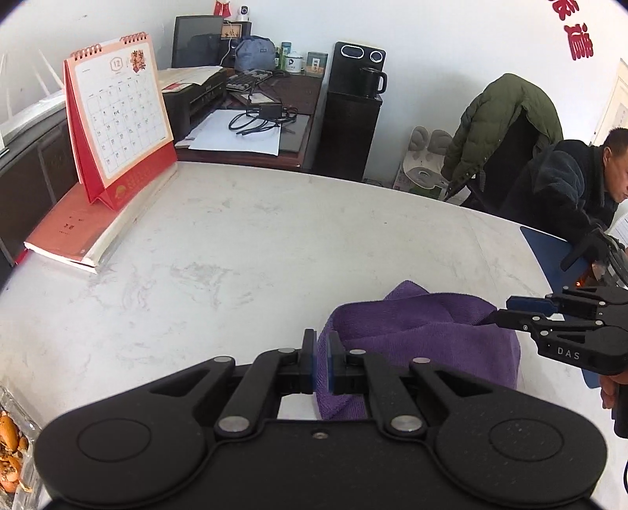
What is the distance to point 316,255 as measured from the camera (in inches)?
15.71

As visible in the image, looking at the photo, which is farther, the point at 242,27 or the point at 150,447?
the point at 242,27

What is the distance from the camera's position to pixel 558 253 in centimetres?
51.5

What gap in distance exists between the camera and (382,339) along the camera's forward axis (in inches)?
11.17

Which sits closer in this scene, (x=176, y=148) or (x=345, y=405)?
(x=345, y=405)

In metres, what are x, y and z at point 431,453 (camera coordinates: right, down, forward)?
(0.024, 0.040, 0.051)

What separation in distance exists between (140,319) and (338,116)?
157.0 centimetres

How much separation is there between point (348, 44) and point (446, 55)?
62.6 centimetres

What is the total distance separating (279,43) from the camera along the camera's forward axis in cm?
141.7

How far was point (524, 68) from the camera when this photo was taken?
1.26m

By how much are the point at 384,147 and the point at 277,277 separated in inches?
71.47

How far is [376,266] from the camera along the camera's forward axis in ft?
1.31

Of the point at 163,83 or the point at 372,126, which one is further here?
the point at 372,126

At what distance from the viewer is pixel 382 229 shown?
18.03 inches

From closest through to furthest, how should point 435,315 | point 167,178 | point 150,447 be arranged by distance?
point 150,447 → point 435,315 → point 167,178

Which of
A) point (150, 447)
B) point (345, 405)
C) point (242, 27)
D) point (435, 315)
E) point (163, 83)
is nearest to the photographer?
point (150, 447)

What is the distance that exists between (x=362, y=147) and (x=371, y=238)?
4.660ft

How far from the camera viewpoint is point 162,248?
367mm

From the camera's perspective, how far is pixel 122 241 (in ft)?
1.19

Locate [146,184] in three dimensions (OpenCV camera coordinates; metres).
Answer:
(-0.286, -0.137, 0.407)

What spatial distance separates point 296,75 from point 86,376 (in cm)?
163.5

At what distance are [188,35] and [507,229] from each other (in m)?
1.42

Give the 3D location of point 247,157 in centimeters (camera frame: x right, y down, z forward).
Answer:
(-16.2, -24.7, 60.7)
